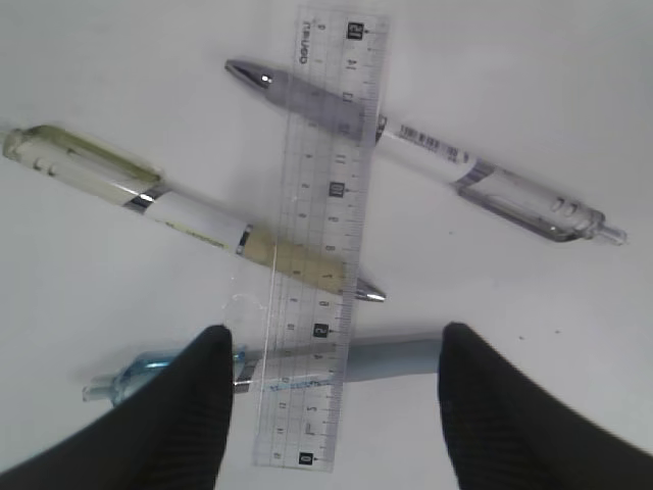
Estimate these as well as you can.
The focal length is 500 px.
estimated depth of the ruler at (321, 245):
167 mm.
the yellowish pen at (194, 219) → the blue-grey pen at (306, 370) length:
64 mm.
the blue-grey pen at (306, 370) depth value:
175 mm.
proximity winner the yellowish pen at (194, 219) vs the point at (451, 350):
The point at (451, 350).
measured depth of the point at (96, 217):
171 mm.
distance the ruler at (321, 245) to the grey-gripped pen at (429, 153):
46 mm.
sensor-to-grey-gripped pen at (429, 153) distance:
159 mm.
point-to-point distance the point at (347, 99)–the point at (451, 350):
85 mm.
